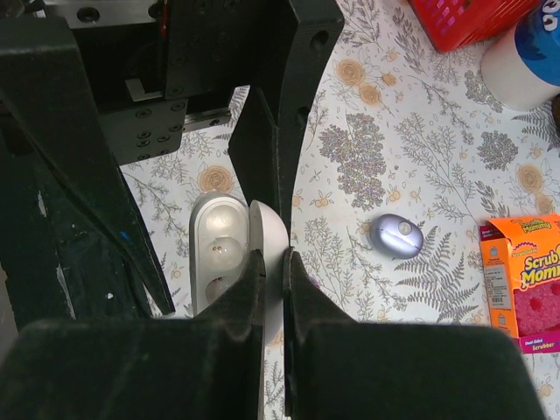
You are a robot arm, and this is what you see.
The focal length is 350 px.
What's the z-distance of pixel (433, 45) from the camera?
Its depth is about 0.488 m.
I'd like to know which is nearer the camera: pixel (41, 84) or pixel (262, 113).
Pixel (41, 84), it seems.
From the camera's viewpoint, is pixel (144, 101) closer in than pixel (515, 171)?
yes
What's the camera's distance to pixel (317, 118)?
Estimated at 0.448 m.
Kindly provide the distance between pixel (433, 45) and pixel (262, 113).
My estimate is 0.457 m.
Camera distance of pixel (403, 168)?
Depth: 0.450 m.
